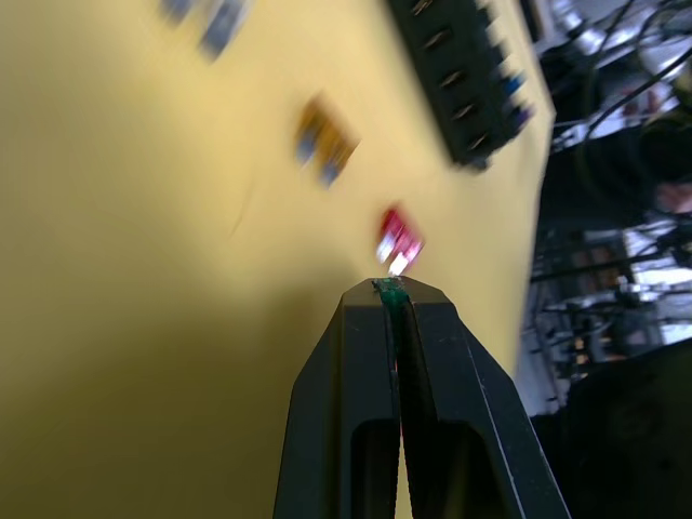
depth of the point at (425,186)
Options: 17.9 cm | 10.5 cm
17.9 cm
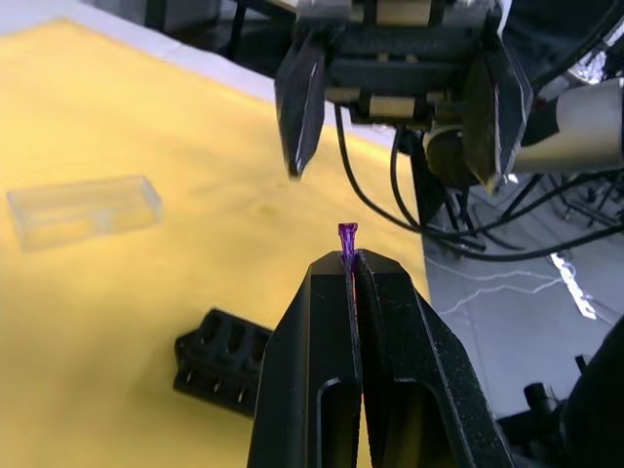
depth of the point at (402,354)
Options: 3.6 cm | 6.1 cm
6.1 cm
